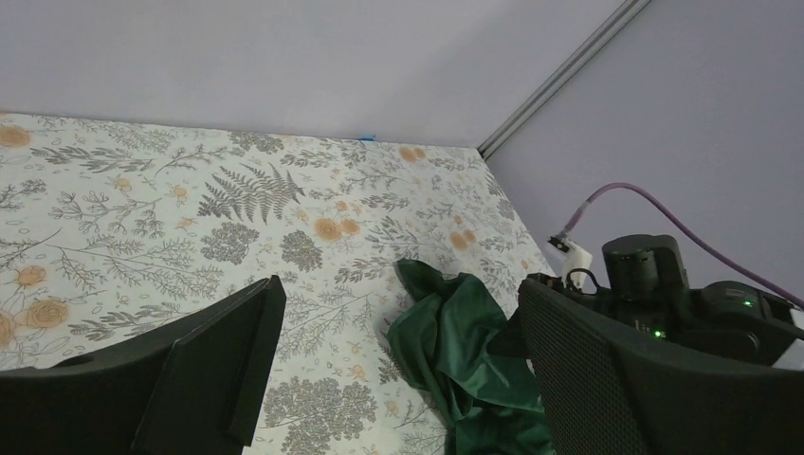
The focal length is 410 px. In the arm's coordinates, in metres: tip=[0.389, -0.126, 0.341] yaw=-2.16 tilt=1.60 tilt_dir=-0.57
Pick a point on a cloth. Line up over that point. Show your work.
Cloth: at (481, 386)
Going straight down, the gripper lands: below the picture
Offset right in the picture ≈ 0.291 m
Offset up in the picture ≈ 0.112 m
Picture right, in the arm's axes = (cos(yaw), sin(yaw)) = (cos(-2.16), sin(-2.16)) = (-0.556, -0.831)
Picture up, in the arm's axes = (-sin(yaw), cos(yaw)) = (0.831, -0.556)
Move = offset right × picture right + offset up × picture up = 0.291 × (-0.556, -0.831) + 0.112 × (0.831, -0.556) = (-0.069, -0.304) m
Target = tip + move = (0.389, -0.126) + (-0.069, -0.304) = (0.320, -0.430) m
Distance to move = √((-0.069)² + (-0.304)²) = 0.312 m
Lined up to begin with (within 0.02 m)? 0.312 ≥ 0.02, so no
